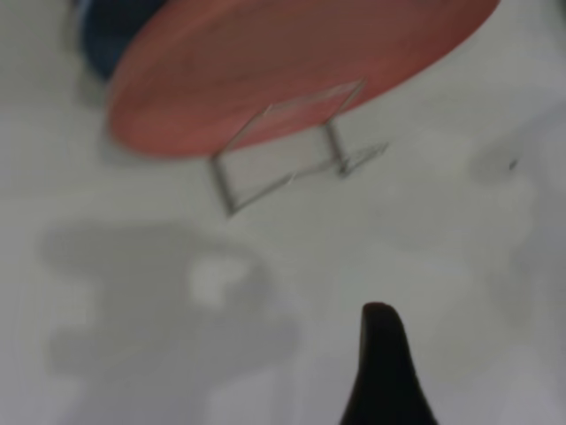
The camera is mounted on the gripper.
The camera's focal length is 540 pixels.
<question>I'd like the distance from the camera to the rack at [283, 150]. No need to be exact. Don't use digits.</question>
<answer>thirty-eight centimetres</answer>
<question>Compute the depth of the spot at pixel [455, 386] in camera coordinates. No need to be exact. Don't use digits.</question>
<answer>thirty-nine centimetres</answer>
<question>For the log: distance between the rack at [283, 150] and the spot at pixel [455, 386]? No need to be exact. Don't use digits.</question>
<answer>twenty-one centimetres</answer>
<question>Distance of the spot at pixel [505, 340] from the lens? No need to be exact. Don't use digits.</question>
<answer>forty-one centimetres</answer>
